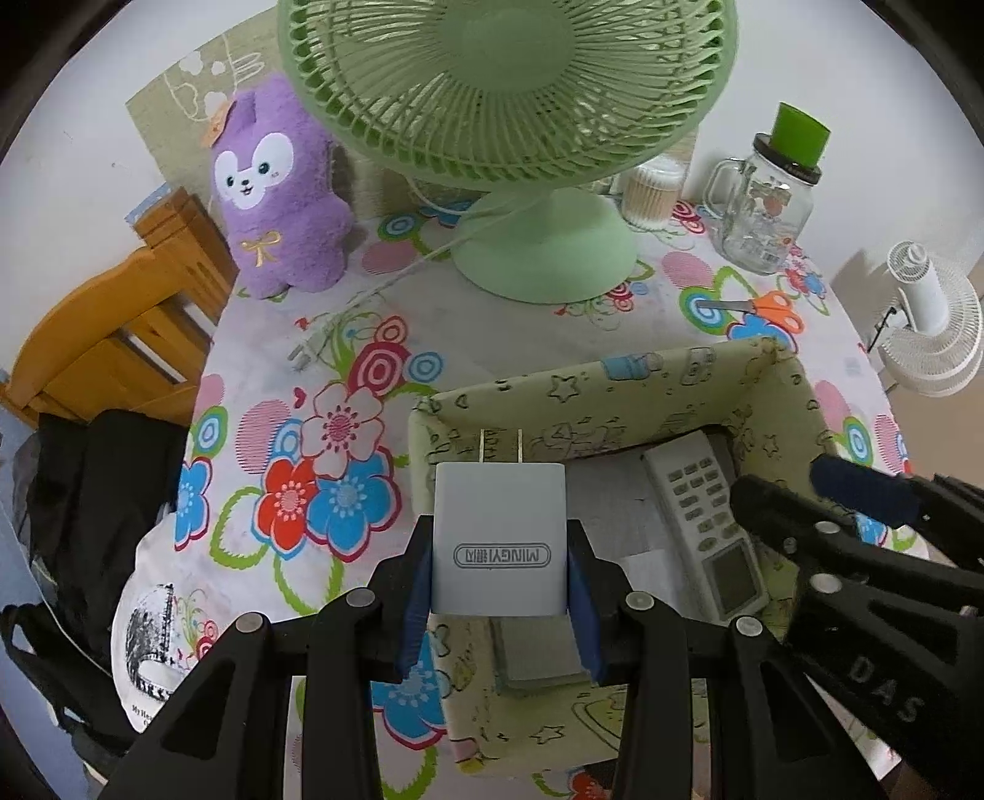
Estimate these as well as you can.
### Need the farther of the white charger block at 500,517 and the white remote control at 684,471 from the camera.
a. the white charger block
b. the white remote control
b

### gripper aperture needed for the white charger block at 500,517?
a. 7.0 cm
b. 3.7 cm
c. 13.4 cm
b

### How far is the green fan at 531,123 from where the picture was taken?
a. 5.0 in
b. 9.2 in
a

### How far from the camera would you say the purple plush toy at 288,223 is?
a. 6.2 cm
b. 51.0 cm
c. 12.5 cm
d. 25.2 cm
d

